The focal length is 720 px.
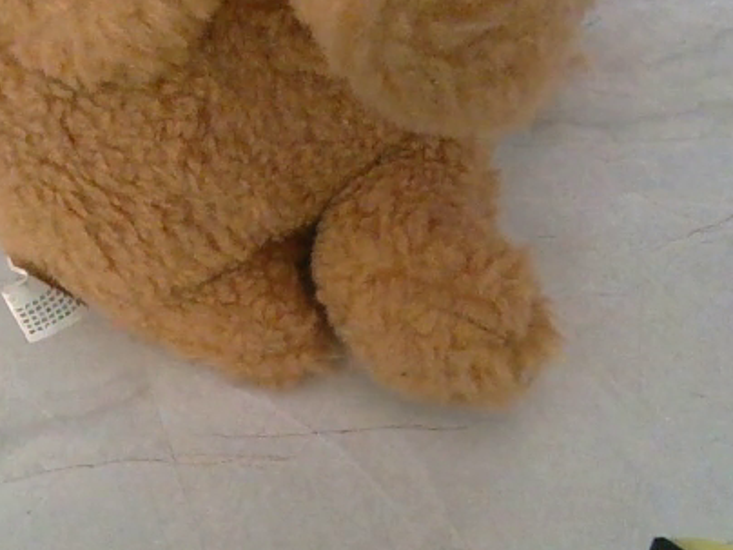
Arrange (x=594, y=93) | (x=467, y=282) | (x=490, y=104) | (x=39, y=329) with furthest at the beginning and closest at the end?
(x=594, y=93) > (x=39, y=329) > (x=467, y=282) > (x=490, y=104)

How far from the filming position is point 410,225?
0.17 m

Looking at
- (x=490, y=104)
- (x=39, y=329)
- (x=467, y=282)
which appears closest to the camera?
(x=490, y=104)

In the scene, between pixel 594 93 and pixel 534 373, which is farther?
pixel 594 93

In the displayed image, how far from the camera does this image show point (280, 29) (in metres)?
0.14

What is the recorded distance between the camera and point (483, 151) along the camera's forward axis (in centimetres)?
19.5

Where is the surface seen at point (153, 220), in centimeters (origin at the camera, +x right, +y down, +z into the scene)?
(-4.9, -1.2, 15.9)

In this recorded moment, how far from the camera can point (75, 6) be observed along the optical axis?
12.5 cm

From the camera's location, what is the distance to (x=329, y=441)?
0.18 metres

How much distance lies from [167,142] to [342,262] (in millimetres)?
50

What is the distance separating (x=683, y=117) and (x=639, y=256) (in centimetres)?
7.2

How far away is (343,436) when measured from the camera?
183 millimetres

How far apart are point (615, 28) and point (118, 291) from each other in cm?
23.2

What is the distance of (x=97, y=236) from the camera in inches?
6.35

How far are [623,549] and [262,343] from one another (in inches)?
3.79

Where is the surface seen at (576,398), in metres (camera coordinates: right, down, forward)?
(0.053, 0.032, 0.189)

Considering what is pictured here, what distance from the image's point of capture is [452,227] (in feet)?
0.56

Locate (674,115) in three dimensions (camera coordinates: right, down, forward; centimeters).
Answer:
(10.6, -5.5, 26.5)

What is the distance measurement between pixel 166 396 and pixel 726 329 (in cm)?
15.3

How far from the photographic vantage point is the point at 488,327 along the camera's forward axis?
0.16 meters

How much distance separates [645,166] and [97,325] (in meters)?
0.18

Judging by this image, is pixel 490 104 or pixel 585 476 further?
pixel 585 476

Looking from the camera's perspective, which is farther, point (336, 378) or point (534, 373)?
point (336, 378)
